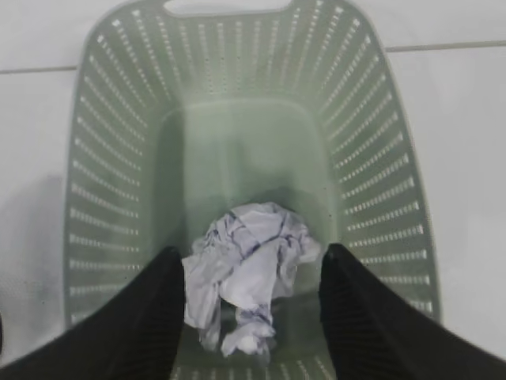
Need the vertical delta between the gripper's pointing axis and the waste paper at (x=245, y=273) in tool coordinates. Go 2.2 inches down.
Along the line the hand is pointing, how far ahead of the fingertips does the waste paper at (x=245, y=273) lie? Roughly 2.4 inches ahead of the tips.
